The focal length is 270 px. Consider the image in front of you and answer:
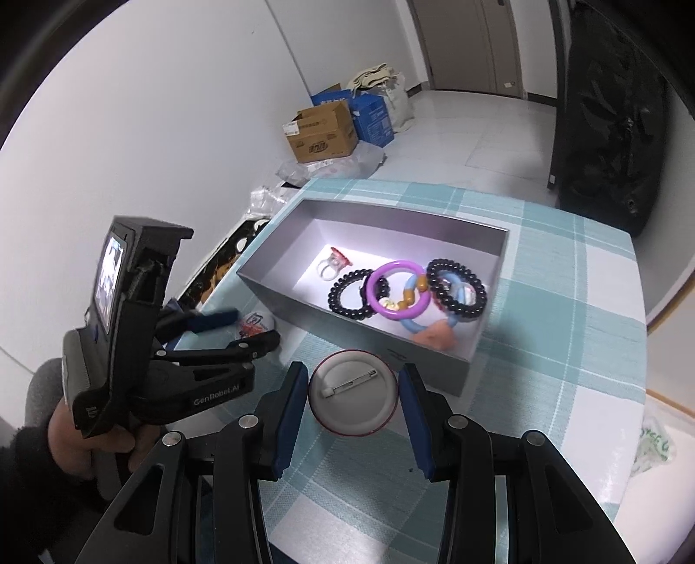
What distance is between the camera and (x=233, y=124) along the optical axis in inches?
33.13

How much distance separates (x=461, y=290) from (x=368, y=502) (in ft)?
0.527

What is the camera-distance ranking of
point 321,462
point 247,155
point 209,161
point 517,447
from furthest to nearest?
point 247,155
point 209,161
point 321,462
point 517,447

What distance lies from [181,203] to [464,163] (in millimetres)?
1192

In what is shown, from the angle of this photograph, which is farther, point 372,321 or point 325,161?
point 325,161

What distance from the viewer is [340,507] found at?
0.447 feet

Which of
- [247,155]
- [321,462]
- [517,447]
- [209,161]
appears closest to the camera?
[517,447]

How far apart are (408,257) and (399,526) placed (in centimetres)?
20.7

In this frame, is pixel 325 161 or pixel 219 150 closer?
pixel 219 150

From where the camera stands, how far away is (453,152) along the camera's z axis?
1081mm

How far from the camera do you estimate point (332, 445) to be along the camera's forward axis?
165mm

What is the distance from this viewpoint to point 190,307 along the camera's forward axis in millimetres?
945

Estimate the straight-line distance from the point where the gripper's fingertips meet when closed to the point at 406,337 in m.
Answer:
0.075

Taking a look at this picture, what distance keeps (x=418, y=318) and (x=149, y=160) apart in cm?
102.7

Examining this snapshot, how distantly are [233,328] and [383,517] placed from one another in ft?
0.711

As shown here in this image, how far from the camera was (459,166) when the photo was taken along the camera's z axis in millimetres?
1000

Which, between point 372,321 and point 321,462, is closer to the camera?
point 321,462

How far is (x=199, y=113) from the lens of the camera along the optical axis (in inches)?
27.61

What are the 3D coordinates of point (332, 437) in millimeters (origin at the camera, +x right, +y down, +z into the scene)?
(-16, 95, 168)

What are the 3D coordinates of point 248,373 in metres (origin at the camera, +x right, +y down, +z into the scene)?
(-0.066, 0.045, 0.153)

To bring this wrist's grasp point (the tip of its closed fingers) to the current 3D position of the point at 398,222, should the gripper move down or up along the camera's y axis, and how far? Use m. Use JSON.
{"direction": "up", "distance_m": 0.097}

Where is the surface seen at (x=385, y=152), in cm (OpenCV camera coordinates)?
(15.5, -75.8, 121.3)

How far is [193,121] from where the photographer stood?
0.699 meters

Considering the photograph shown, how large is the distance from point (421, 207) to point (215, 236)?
99.1cm

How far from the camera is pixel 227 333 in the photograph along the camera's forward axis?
0.250m

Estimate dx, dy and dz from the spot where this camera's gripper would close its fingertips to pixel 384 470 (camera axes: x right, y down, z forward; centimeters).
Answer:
(1.8, 7.2, 1.7)

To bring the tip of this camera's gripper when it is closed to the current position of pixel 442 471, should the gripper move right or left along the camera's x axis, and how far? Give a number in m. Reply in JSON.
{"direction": "right", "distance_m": 0.024}
